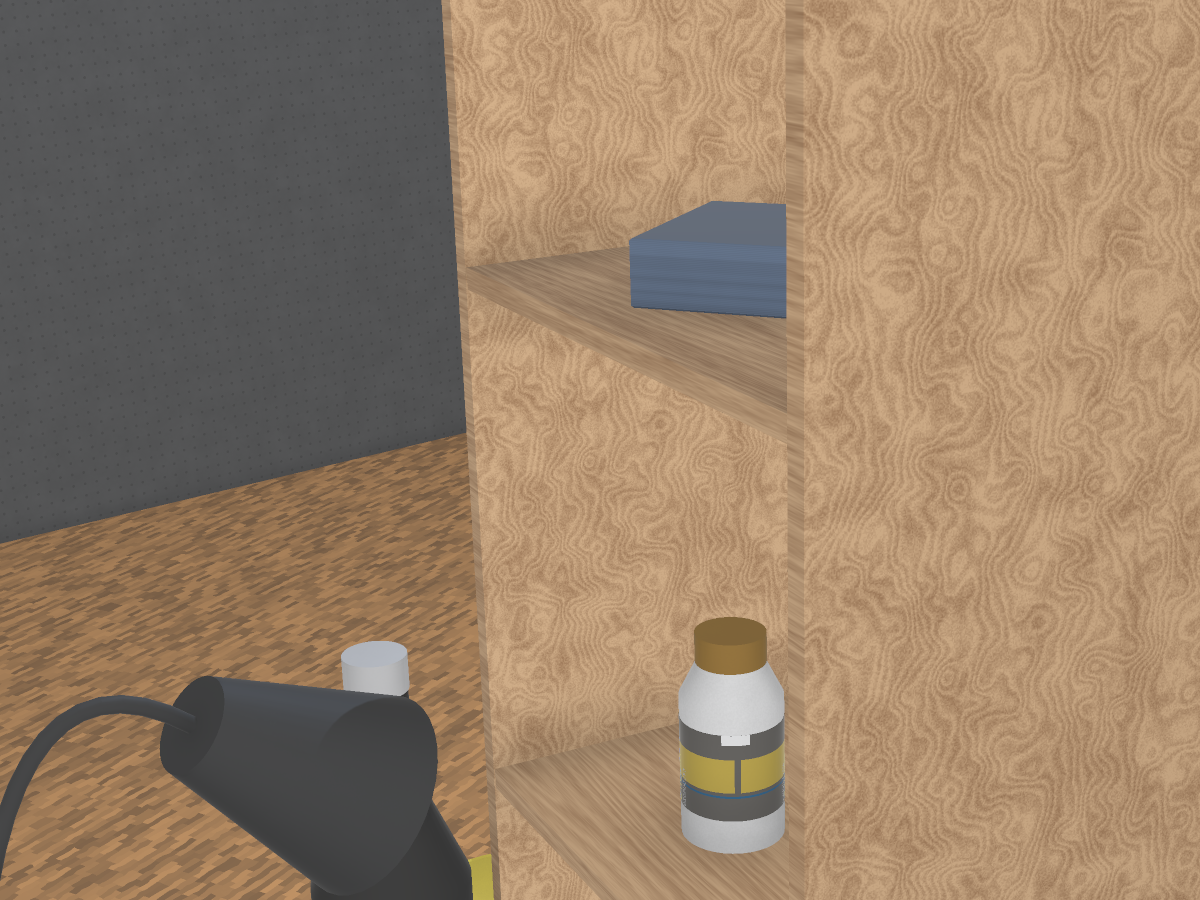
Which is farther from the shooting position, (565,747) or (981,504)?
(565,747)

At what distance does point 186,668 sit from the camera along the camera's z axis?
10.298 ft

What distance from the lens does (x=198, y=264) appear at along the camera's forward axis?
153.09 inches

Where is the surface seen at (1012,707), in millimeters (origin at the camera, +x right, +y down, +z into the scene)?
(138, 86, 622)

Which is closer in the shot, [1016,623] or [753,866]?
[1016,623]

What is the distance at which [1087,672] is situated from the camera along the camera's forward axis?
0.63m

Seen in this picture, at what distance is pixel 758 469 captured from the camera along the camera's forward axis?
2.885ft

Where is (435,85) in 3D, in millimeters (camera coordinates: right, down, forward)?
(-365, -808, 4134)

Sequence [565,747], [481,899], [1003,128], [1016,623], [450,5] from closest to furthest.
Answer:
[1003,128]
[1016,623]
[450,5]
[565,747]
[481,899]

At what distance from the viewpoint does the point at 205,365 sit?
394.9 centimetres

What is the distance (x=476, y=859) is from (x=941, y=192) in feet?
2.40

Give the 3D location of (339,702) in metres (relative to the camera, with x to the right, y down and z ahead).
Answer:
(-0.104, 0.101, 0.746)

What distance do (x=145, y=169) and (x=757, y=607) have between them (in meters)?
3.11

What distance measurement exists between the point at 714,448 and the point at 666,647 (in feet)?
0.32

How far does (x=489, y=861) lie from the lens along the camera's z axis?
1181mm

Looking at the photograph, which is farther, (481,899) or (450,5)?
(481,899)

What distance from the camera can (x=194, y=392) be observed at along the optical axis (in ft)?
12.95

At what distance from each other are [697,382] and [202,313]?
342.7 cm

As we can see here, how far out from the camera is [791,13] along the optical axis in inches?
20.66

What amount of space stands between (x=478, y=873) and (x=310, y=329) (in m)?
3.00

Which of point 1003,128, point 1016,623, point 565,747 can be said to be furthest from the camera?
point 565,747

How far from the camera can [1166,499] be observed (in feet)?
2.06

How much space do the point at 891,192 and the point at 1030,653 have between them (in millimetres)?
170
